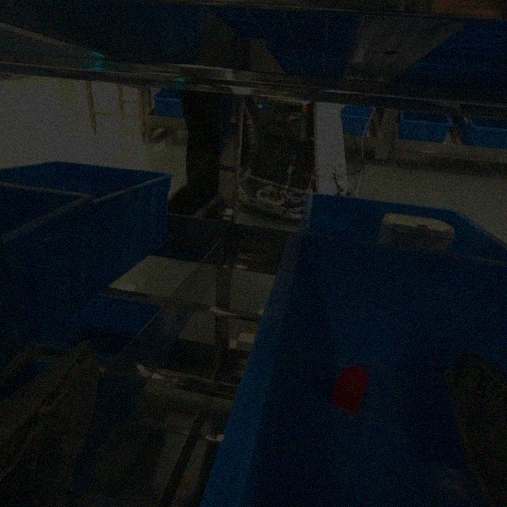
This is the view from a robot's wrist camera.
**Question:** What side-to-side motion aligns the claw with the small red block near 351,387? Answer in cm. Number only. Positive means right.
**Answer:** 12.0

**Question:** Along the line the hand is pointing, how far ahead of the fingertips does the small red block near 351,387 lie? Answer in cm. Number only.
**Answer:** 27.0

